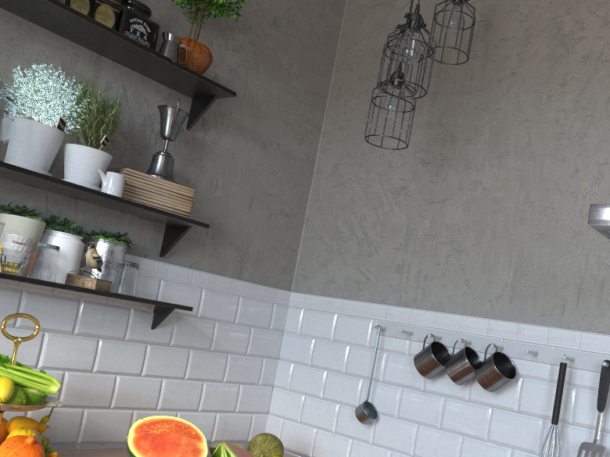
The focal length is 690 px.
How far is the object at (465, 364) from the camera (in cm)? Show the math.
Opposite edges: (471, 348), (453, 381)
True size ≈ 13.2 cm
Size in the image = √((471 − 453)² + (381 − 348)²) = 38 px
Depth = focal length × true size ÷ size in the image = 690 × 13.2 ÷ 38 = 239.7 cm
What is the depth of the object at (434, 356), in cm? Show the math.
Opposite edges: (441, 342), (422, 376)
True size ≈ 13.8 cm
Size in the image = √((441 − 422)² + (376 − 342)²) = 39 px
Depth = focal length × true size ÷ size in the image = 690 × 13.8 ÷ 39 = 244.2 cm
